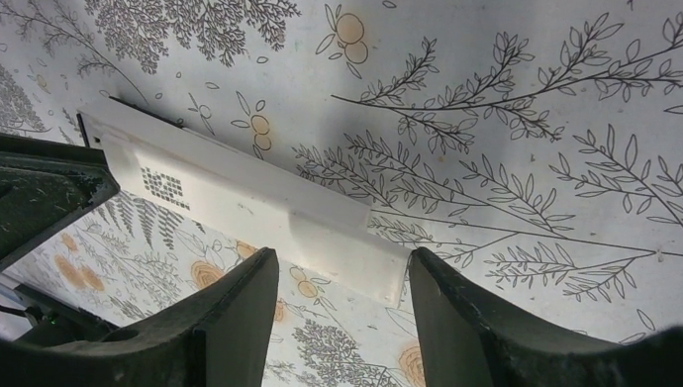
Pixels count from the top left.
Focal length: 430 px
Question: Distance of point (88, 106) relative to point (517, 42), in cm? Tell me briefly.
Answer: 19.5 cm

Question: How far does point (299, 286) lie from the point of view of this shot, in cm? Tell me briefly.
Answer: Around 22.9 cm.

Question: how far away is point (299, 286) from point (404, 89)
Measure in cm. Tell me briefly.
Answer: Close to 12.8 cm.

Question: Given point (517, 42) and point (294, 99), return the one closer to the camera. Tell me briefly.
Answer: Point (517, 42) is nearer the lens.

Question: I need the depth offset of point (88, 106) relative to point (102, 163), please. Measure in cm. Tell me briefly.
Answer: My estimate is 2.8 cm.

Question: Measured from the camera, is point (672, 48) farther than point (404, 89)? (Y/N)
Answer: N

Question: What's the as-the-crow-flies distance from point (102, 163) to point (294, 99), in cm? Tell me briefly.
Answer: It comes to 8.8 cm.

